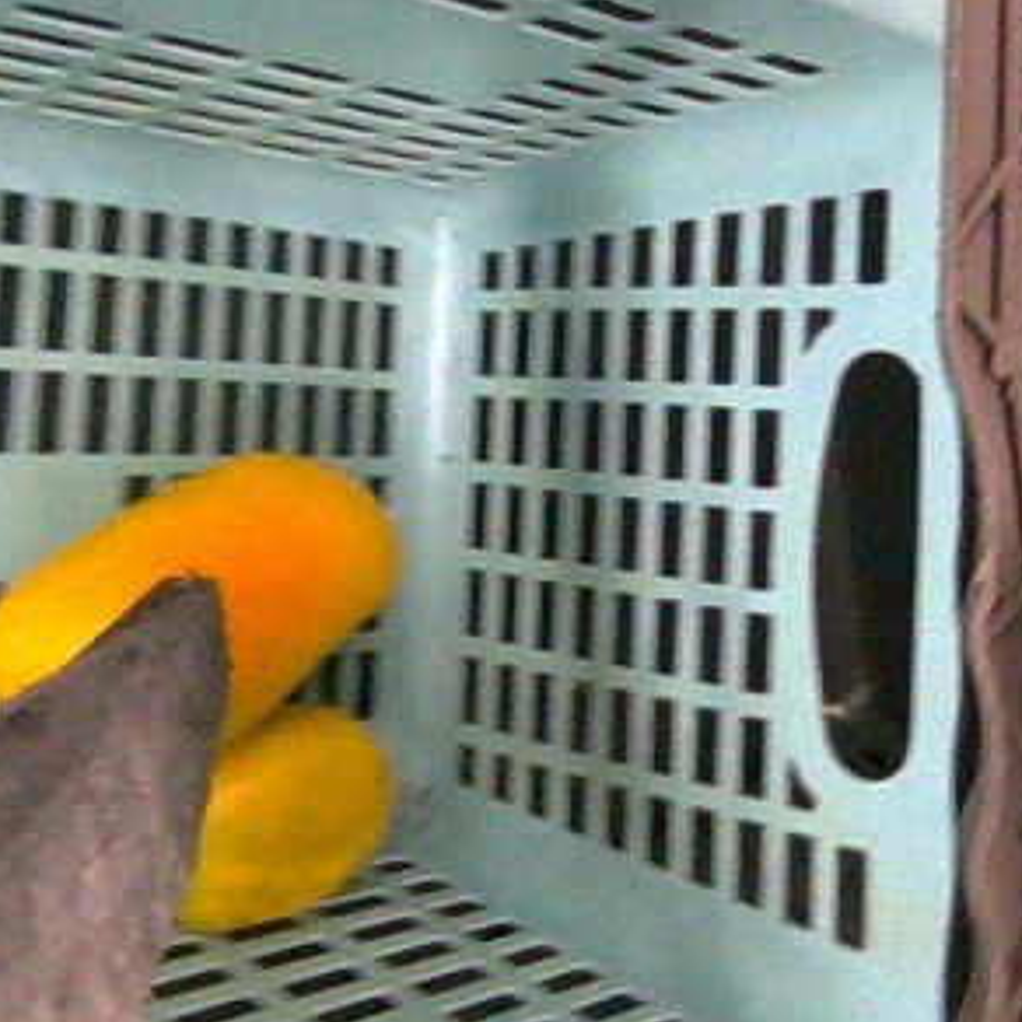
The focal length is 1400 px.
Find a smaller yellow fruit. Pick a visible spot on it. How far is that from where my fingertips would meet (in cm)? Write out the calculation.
Where the fingertips would meet: pixel (682, 574), depth ≈ 10.2 cm
Smaller yellow fruit: pixel (306, 789), depth ≈ 37.2 cm
Forward = object depth − fingertip depth = 37.2 − 10.2 = 27.0 cm
Right of the fingertips ≈ -7.3 cm
Down from the fingertips ≈ 10.6 cm
Straight-line distance = √(forward² + right² + down²) = √(27.0² + (-7.3)² + 10.6²) = 29.9 cm
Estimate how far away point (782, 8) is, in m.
0.290
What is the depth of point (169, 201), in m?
0.385
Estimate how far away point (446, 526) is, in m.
0.442
